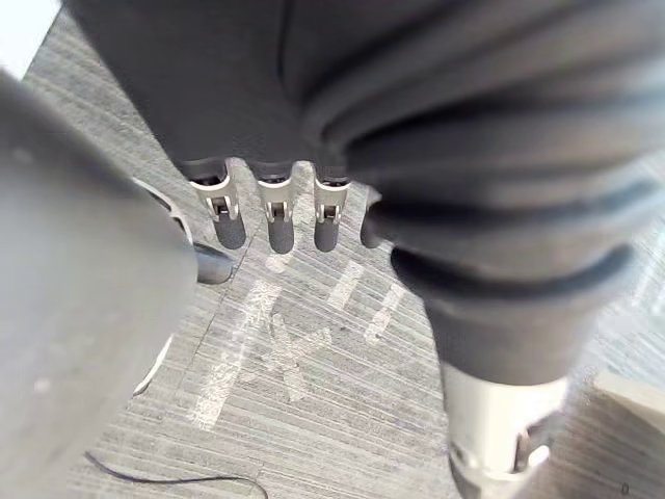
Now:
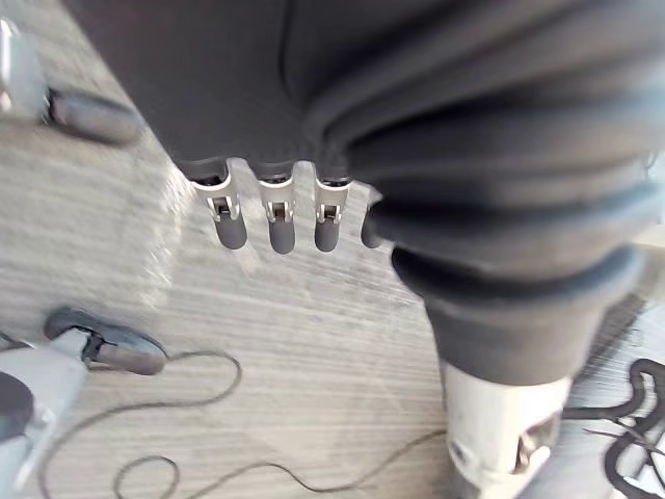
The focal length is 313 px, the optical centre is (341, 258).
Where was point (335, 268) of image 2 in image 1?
[375, 385]
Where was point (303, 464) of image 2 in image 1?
out of view
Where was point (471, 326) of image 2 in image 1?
on the gripper
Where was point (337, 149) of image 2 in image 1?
on the gripper
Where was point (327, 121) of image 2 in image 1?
on the gripper
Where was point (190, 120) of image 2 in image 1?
on the gripper
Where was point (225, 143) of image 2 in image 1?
on the gripper
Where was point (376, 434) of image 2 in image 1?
out of view
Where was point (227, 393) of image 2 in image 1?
out of view
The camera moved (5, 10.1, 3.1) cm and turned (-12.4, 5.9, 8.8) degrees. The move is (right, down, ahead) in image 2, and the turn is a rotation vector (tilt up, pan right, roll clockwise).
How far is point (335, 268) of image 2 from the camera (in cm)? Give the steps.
In image 1: (375, 385)
Lens distortion: small
With the camera's turn undone = (375, 385) rotated by (12.4, -5.9, -8.8) degrees = (354, 307)
Disparity in y = 307 - 268 = 39 px
Pixels from centre = 307 - 258 = 49 px
Depth = (focal length · move down - pixels from centre · move ahead) / disparity = (313 · 10.1 - 49 · 3.1) / 39 = (3161.3 - 151.9) / 39 = 3009.4 / 39 = 77.2 cm
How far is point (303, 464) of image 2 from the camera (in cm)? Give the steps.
In image 1: out of view, so can't triangulate
Depth ≈ 92.8 cm
